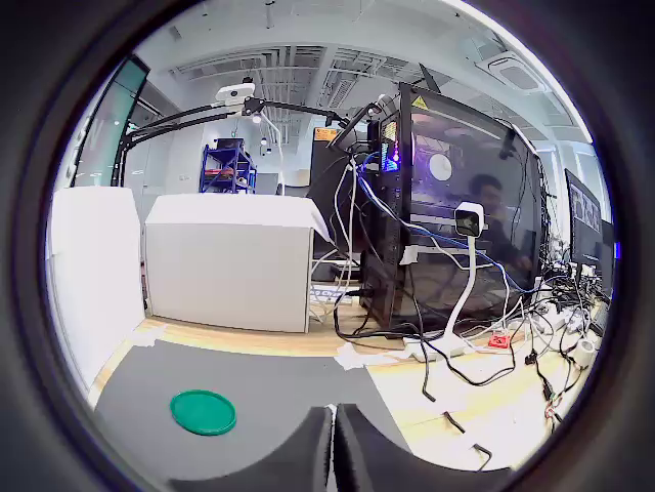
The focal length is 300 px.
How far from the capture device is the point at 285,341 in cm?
47.5

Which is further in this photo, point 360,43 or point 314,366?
point 360,43

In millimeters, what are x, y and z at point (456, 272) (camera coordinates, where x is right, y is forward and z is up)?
(239, 504, -34)

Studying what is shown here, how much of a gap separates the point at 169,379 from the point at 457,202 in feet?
1.856

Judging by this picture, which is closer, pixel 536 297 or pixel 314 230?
pixel 314 230

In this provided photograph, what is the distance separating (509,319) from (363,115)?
572 millimetres

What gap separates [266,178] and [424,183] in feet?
13.672

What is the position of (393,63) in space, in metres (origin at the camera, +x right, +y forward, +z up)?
(0.719, 2.433, 2.190)

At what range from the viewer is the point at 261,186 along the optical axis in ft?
14.215

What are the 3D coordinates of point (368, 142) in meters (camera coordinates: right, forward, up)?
(0.085, 0.600, 0.247)

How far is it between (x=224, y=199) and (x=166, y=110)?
12.373 feet

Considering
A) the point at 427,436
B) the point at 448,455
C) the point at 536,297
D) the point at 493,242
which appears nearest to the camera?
the point at 448,455

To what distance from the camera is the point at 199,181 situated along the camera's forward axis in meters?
4.120

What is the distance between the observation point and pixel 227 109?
1.524ft

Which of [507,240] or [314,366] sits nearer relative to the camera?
[314,366]

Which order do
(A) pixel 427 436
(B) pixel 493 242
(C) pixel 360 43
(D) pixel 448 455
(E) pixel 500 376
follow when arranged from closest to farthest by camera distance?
(D) pixel 448 455 < (A) pixel 427 436 < (E) pixel 500 376 < (B) pixel 493 242 < (C) pixel 360 43

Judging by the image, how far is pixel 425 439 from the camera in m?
0.223

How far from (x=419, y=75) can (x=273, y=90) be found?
232.7 centimetres

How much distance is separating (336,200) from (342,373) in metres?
0.359

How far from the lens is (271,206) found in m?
0.516

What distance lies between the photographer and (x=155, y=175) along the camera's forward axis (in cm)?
337.7

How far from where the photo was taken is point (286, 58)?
2561mm

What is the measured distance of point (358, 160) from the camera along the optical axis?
588 millimetres
